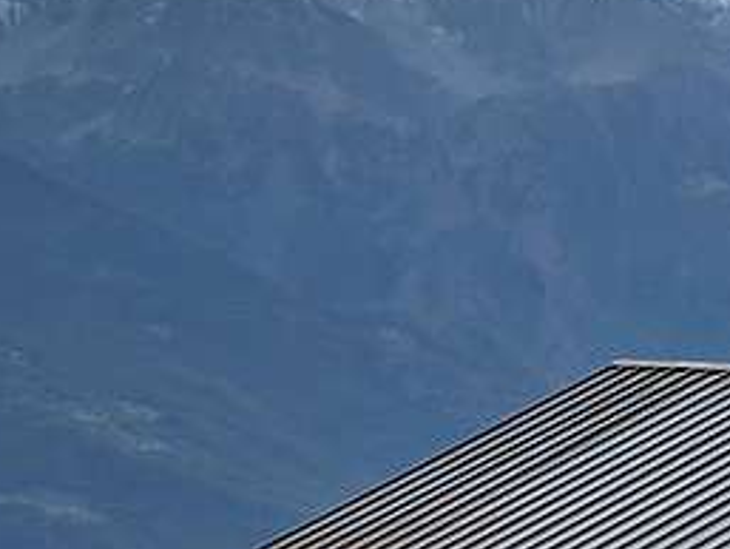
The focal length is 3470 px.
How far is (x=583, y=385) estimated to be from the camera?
182 feet

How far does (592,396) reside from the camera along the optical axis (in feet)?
180

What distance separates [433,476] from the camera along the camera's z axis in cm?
5330

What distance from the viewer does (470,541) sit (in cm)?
4974

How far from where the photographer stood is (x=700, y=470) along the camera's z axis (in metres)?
49.4

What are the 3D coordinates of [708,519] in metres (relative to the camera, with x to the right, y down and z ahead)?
(4.56, 3.26, 47.14)

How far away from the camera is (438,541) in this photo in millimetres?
50195

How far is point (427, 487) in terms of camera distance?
52.8 metres

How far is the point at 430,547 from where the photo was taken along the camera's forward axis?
50.1m

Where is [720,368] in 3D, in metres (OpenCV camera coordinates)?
(5.52, 1.47, 55.19)

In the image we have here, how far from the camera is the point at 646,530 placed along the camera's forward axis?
4756 cm
